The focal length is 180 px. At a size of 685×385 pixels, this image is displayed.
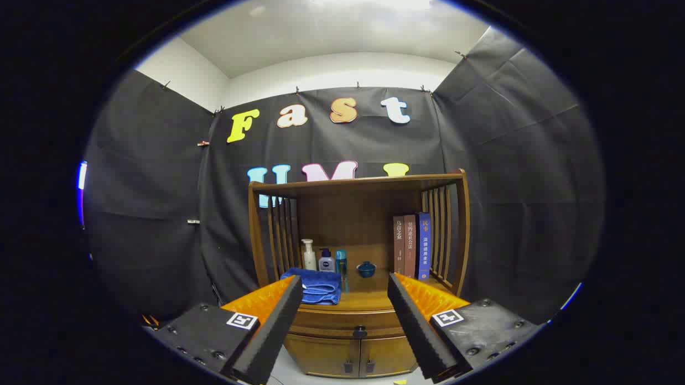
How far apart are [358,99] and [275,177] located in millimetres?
934

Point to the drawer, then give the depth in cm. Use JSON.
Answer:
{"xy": [351, 322], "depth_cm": 34.6}

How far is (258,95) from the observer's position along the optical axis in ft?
4.388

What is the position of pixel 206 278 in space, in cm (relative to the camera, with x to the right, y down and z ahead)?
(-104.2, 72.4, 91.7)

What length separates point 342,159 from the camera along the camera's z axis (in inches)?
45.71

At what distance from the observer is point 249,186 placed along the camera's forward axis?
45.0cm

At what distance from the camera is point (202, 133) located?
111.4 cm

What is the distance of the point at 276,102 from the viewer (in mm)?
1284

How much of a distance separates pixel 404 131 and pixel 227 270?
176.9cm

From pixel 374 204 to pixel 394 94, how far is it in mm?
1164

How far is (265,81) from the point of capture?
1376mm

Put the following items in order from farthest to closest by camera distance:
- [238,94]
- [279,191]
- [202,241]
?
[238,94] → [202,241] → [279,191]

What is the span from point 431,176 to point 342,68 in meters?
1.668

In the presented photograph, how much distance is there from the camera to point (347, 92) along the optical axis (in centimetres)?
127.7

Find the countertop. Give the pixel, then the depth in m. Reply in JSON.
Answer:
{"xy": [368, 300], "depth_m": 0.422}

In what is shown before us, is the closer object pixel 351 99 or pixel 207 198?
pixel 207 198

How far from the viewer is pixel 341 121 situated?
1223 millimetres

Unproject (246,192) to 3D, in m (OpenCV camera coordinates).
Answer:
(-0.675, -0.010, 1.151)

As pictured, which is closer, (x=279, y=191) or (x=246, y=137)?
(x=279, y=191)
